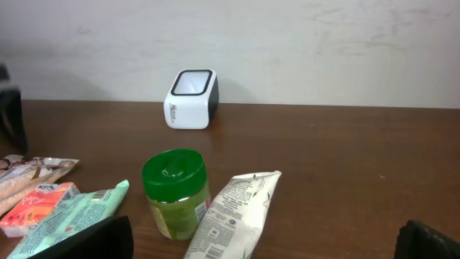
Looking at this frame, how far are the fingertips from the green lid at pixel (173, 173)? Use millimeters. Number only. 206
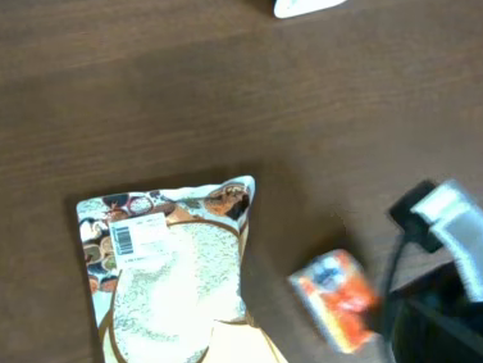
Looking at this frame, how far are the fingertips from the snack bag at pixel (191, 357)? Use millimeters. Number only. 270
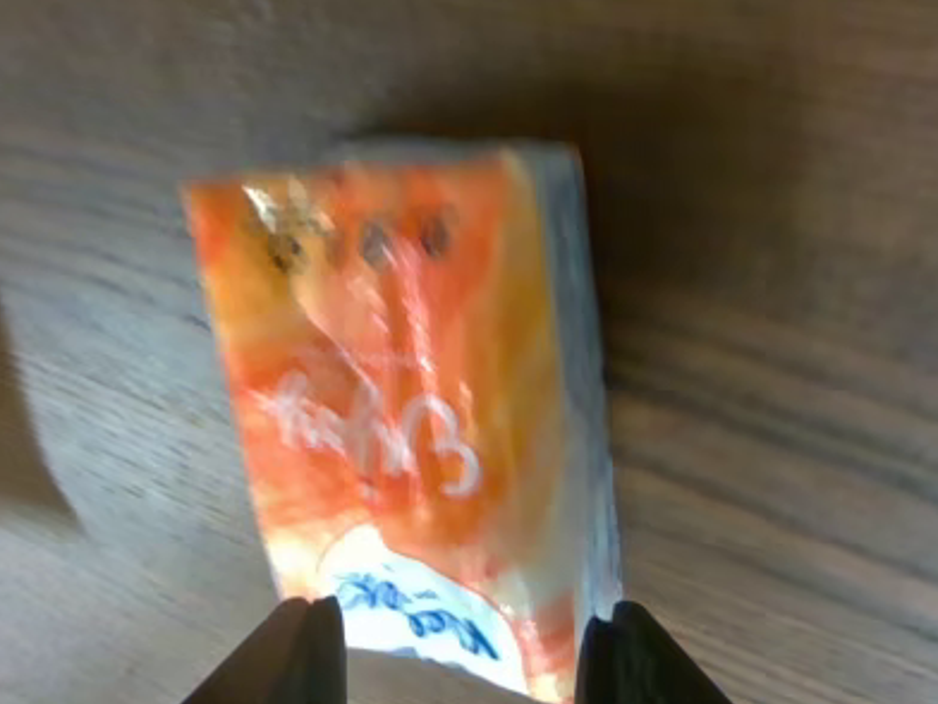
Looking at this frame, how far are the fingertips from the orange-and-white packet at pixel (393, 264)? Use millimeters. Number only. 47
